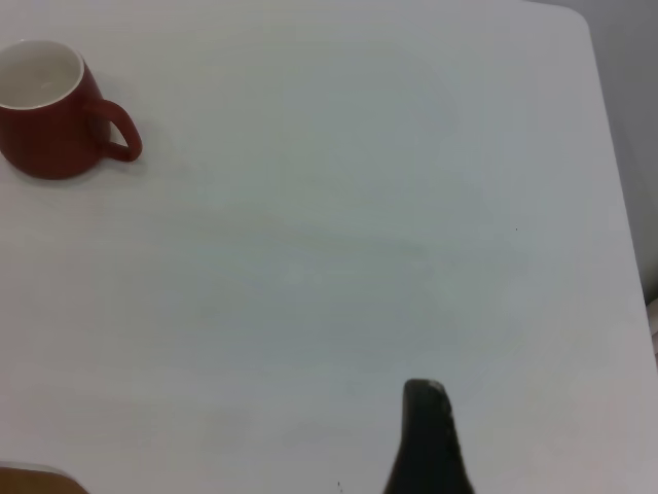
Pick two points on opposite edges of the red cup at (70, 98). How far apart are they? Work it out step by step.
True size ≈ 10.6 cm
Opposite edges: (70, 48), (70, 176)
Size in pixels = 176 − 48 = 128 px
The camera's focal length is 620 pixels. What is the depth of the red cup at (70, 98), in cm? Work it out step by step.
Depth = focal length × true size ÷ size in pixels = 620 × 10.6 ÷ 128 = 51.3 cm
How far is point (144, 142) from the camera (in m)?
0.583
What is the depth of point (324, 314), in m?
0.509
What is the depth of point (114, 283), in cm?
50.8
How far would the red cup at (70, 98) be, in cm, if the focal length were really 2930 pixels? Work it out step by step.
Depth = focal length × true size ÷ size in pixels = 2930 × 10.6 ÷ 128 = 242.6 cm
